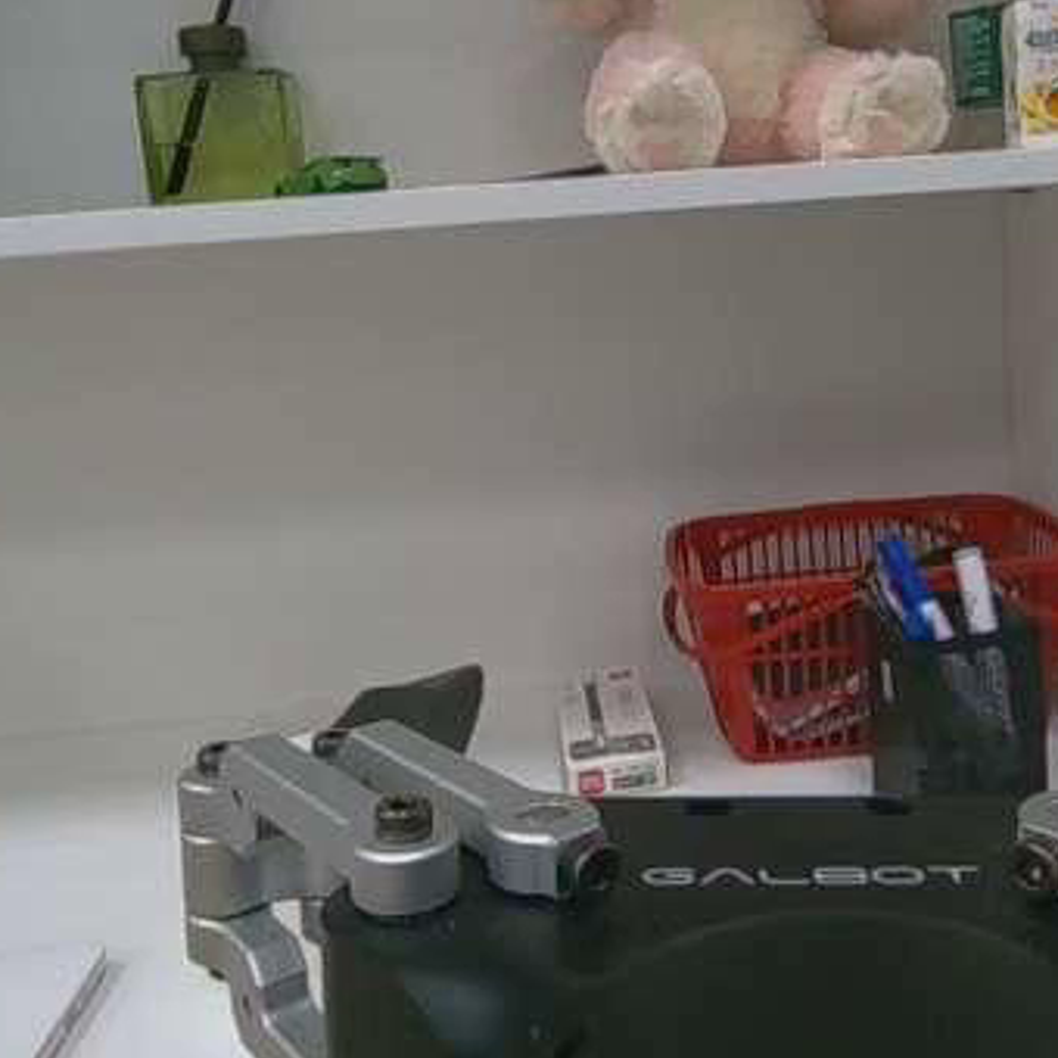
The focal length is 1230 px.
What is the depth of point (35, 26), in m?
0.776
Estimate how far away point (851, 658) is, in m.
0.710
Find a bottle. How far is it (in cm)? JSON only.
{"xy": [222, 119], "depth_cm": 76.1}
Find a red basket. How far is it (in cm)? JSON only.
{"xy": [760, 602], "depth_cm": 69.4}
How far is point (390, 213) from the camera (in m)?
0.570
